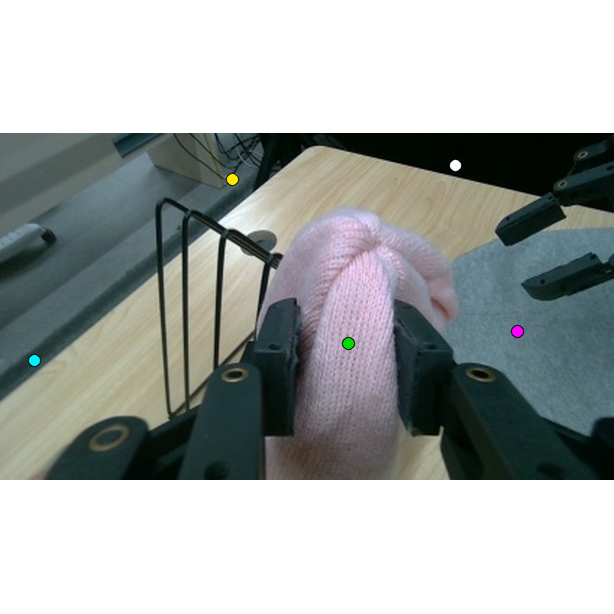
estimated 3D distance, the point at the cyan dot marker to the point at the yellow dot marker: 114.1 centimeters
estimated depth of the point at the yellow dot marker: 161.0 centimeters
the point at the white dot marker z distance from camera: 119.2 centimeters
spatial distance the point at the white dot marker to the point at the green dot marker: 135.3 centimeters
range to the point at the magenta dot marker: 29.5 centimeters
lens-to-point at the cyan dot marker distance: 108.2 centimeters
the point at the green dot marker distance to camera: 8.6 centimeters
